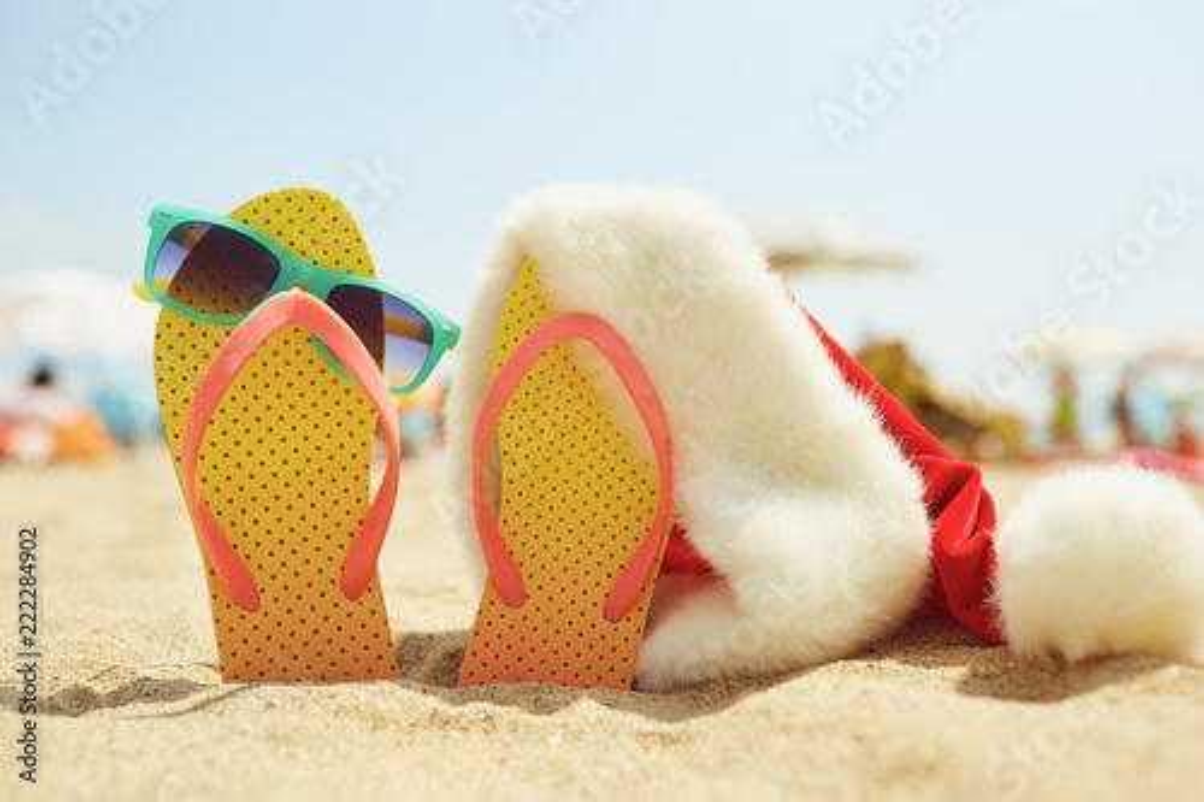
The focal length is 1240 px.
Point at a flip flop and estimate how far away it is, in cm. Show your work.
Pixel: (280, 475)
Edge pixels: (261, 196), (299, 677)
Size in the image = √((299 - 261)² + (677 - 196)²) = 482 px
Real size ≈ 21.2 cm
Distance from the camera = focal length × real size / size in the image = 1240 × 21.2 / 482 = 54.5 cm
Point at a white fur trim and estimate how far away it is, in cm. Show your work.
Pixel: (728, 425)
Edge pixels: (559, 189), (858, 646)
Size in the image = √((858 - 559)² + (646 - 189)²) = 546 px
Real size ≈ 23.6 cm
Distance from the camera = focal length × real size / size in the image = 1240 × 23.6 / 546 = 53.6 cm
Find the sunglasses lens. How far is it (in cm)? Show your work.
Pixel: (215, 268)
Edge pixels: (155, 258), (275, 280)
Size in the image = √((275 - 155)² + (280 - 258)²) = 122 px
Real size ≈ 5.4 cm
Distance from the camera = focal length × real size / size in the image = 1240 × 5.4 / 122 = 54.9 cm
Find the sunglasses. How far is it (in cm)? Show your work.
Pixel: (266, 270)
Edge pixels: (150, 242), (451, 348)
Size in the image = √((451 - 150)² + (348 - 242)²) = 319 px
Real size ≈ 14.3 cm
Distance from the camera = focal length × real size / size in the image = 1240 × 14.3 / 319 = 55.6 cm
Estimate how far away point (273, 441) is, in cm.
54.4
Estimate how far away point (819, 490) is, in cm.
52.8
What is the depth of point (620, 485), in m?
0.558
